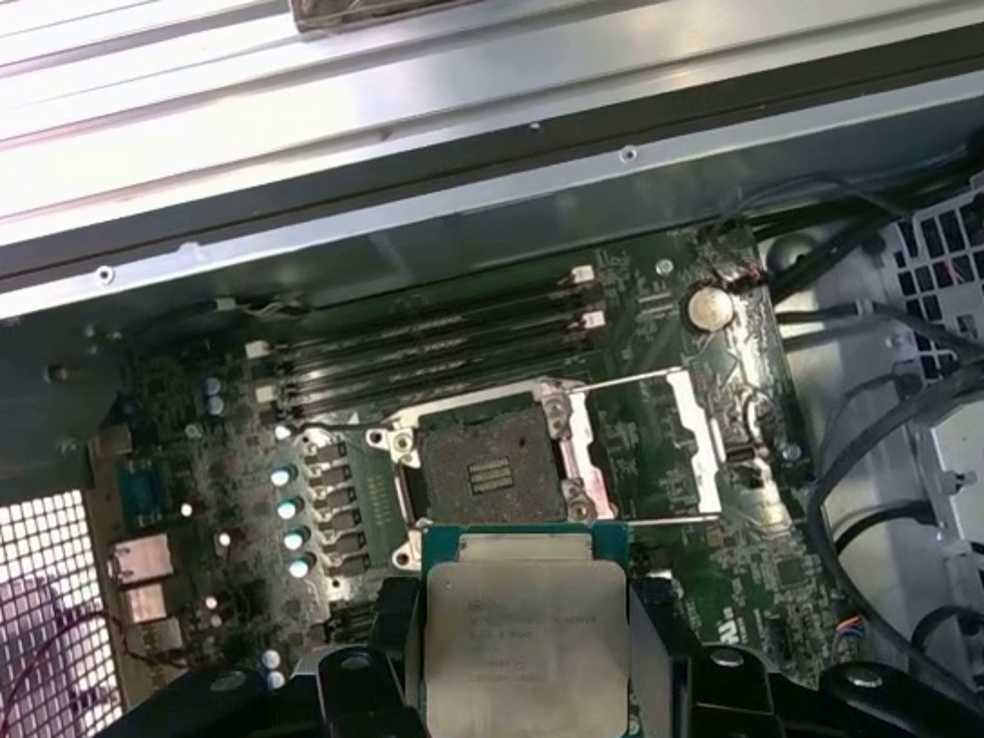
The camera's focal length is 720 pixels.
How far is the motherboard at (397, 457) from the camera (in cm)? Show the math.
True size ~ 31.2 cm
Opposite edges: (112, 460), (809, 455)
Size in pixels = sqrt((809 - 112)**2 + (460 - 455)**2) = 697 px
Depth = focal length * true size / size in pixels = 720 * 31.2 / 697 = 32.2 cm
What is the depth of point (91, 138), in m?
0.366
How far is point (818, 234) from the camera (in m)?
0.345
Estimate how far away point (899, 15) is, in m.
0.357
